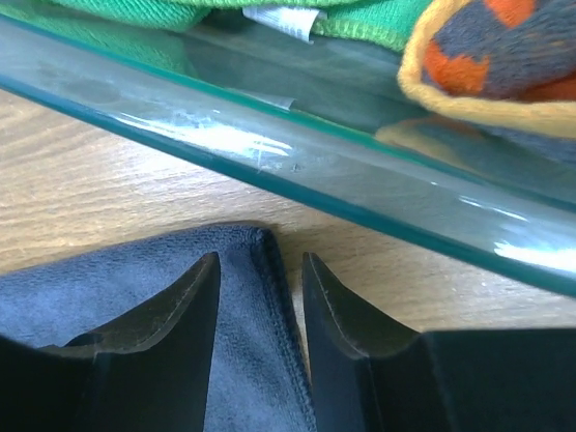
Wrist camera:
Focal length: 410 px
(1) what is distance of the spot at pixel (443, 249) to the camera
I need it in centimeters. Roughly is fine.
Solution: Roughly 7 cm from the viewpoint.
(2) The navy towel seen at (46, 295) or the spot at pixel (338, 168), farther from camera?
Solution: The navy towel seen at (46, 295) lies farther out.
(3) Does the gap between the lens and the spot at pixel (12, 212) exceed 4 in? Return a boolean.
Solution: true
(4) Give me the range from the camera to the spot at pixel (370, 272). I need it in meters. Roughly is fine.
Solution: 0.16 m from the camera.
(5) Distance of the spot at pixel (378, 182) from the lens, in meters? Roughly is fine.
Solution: Around 0.07 m.
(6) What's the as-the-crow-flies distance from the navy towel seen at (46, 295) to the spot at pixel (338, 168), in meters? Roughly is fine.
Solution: My estimate is 0.19 m.
